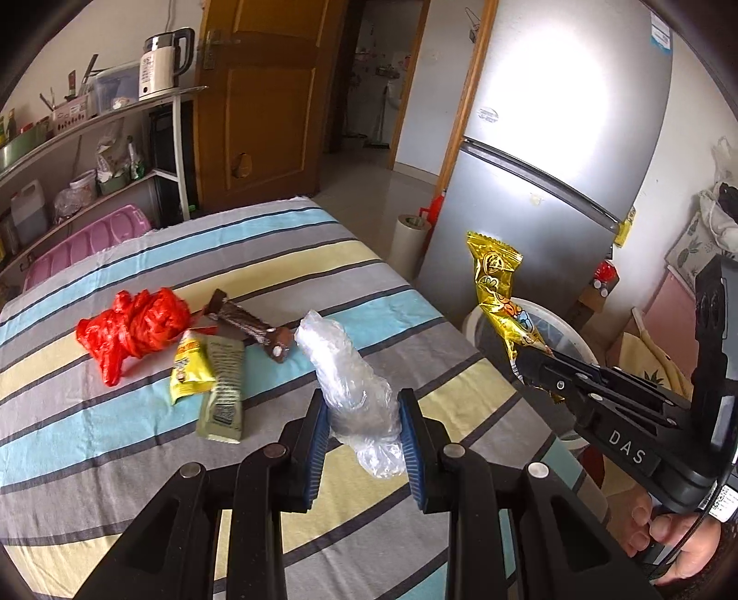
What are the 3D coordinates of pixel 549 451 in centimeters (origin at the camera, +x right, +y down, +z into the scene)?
(15.3, 10.6, 18.2)

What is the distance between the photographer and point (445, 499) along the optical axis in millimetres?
63

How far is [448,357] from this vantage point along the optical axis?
0.237m

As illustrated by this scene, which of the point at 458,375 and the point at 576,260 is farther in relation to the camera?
the point at 576,260

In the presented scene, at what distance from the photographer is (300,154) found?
1.323m

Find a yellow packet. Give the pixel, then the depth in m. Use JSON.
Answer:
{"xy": [192, 369], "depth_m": 0.160}

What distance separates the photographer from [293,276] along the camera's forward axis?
27.8cm

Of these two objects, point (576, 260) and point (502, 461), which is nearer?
point (502, 461)

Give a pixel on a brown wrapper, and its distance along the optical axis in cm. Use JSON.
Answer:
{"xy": [254, 323], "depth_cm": 21.5}

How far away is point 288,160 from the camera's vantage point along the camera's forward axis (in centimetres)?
127.3

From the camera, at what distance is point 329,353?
0.110 m

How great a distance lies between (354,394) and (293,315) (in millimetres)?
150

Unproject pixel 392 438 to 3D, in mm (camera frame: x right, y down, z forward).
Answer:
(11, 50, 116)

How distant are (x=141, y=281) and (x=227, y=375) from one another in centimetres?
18.6

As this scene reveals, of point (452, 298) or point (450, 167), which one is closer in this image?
point (452, 298)

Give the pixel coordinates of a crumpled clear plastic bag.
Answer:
[351,374]

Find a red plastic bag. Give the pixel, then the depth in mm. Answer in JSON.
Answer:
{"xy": [134, 328], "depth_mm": 155}

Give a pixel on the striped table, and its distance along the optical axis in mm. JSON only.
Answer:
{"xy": [139, 443], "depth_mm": 136}

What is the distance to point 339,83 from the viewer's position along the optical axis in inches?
81.50

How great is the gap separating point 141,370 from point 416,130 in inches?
103.20

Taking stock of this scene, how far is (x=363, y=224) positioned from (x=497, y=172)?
3.195 feet

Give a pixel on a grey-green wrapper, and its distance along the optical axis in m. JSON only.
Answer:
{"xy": [224, 393], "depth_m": 0.169}

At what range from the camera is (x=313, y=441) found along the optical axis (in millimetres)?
83
